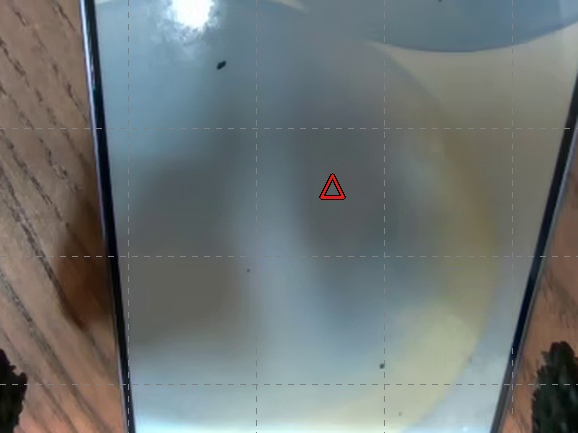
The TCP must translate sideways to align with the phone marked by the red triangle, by 1cm to the right.
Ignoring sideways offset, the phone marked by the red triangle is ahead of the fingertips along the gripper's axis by 1cm.
